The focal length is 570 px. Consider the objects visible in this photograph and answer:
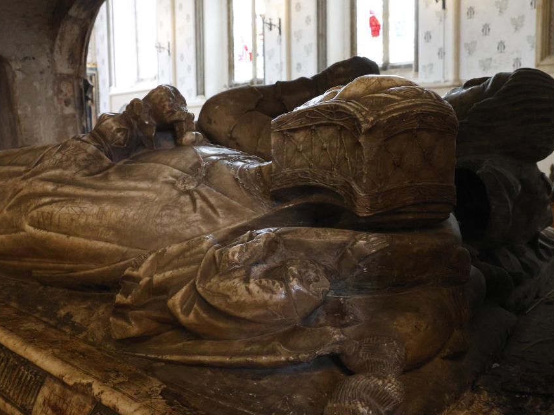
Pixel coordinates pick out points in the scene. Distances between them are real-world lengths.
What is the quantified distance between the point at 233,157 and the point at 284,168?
0.41 m

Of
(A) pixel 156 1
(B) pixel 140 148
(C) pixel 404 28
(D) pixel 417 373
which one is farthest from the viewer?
(A) pixel 156 1

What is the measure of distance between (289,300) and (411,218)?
50 cm

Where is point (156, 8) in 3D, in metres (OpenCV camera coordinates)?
(-2.91, -4.82, 13.88)

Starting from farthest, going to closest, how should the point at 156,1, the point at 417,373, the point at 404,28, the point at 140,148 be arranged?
the point at 156,1 > the point at 404,28 > the point at 140,148 > the point at 417,373

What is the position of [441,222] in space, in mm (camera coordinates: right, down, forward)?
(549, 51, 1905)

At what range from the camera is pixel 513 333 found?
217cm

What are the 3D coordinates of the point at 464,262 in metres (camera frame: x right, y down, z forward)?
(0.59, 0.17, 1.79)

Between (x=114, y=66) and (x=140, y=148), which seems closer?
(x=140, y=148)

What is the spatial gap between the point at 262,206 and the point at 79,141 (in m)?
0.85

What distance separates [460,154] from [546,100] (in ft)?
1.47

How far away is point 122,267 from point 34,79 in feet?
11.4

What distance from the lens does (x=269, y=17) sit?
36.7 feet

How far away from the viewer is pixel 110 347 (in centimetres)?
182

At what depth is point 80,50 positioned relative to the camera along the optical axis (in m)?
5.10

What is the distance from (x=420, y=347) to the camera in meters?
1.58

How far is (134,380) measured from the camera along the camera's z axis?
5.25 ft

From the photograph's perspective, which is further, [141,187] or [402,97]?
[141,187]

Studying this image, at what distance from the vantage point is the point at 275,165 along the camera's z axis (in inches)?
77.6

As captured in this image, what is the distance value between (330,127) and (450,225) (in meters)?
0.53

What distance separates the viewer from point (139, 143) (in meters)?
2.45

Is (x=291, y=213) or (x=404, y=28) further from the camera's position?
(x=404, y=28)

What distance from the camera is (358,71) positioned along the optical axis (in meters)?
2.99
